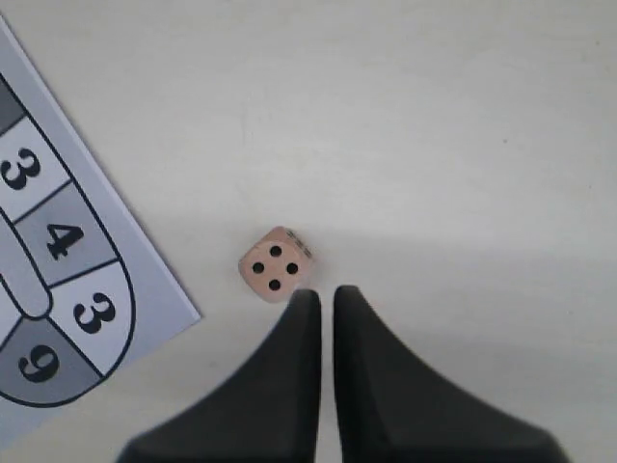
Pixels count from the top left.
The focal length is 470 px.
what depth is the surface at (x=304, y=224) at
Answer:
24.9 cm
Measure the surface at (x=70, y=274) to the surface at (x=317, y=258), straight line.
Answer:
13.4 cm
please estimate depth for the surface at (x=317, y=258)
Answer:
24.9 cm
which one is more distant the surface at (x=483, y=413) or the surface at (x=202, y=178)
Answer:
the surface at (x=202, y=178)
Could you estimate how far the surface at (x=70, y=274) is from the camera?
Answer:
25.9 cm
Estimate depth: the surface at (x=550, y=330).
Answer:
23.8 cm
